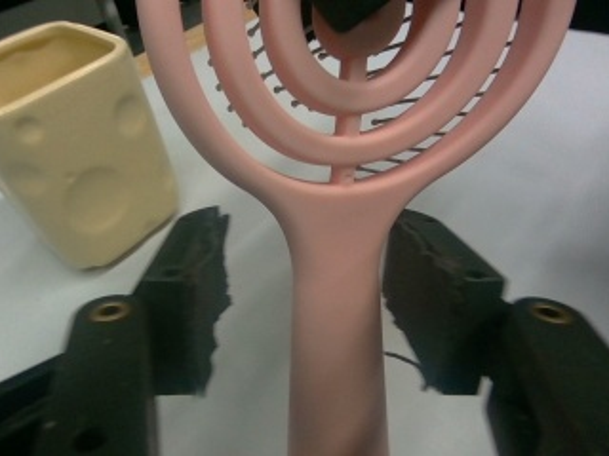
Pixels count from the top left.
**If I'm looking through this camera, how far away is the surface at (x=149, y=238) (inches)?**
I'd say 10.1 in.

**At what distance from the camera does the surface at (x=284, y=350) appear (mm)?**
The depth is 203 mm.

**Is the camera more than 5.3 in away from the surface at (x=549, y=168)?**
yes

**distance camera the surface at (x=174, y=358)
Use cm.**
The surface at (x=174, y=358) sits about 7.5 cm away.

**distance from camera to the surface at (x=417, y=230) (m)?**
Estimated at 0.097 m.

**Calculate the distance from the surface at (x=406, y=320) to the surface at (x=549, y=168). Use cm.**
About 23.6 cm, straight-line.

